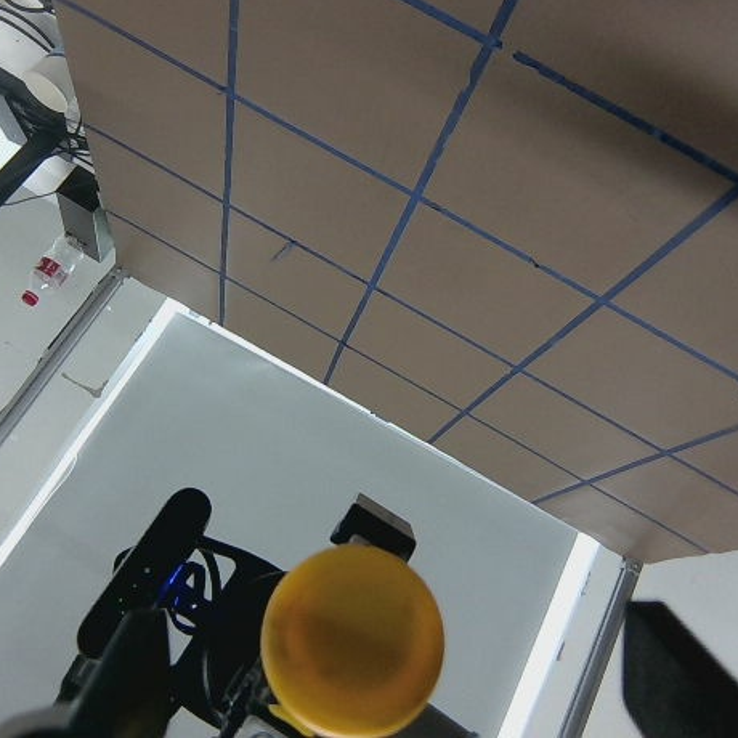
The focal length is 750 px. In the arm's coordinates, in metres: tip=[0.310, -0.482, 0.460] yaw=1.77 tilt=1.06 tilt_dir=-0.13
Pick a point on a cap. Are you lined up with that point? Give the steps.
Cap: pixel (350, 636)
Spot straight below the gripper: above the picture
Gap right in the picture ~ -0.008 m
Gap up in the picture ~ -0.023 m
Picture right, in the arm's axes = (cos(yaw), sin(yaw)) = (cos(1.77), sin(1.77)) = (-0.198, 0.980)
Picture up, in the arm's axes = (-sin(yaw), cos(yaw)) = (-0.980, -0.198)
Move = gap right * picture right + gap up * picture up = -0.008 * (-0.198, 0.980) + (-0.023) * (-0.980, -0.198) = (0.024, -0.003) m
Target = tip + move = (0.310, -0.482) + (0.024, -0.003) = (0.334, -0.485) m
Distance to move = sqrt(0.024**2 + (-0.003)**2) = 0.024 m
Lined up (within 0.02 m)? 0.024 >= 0.02, so no
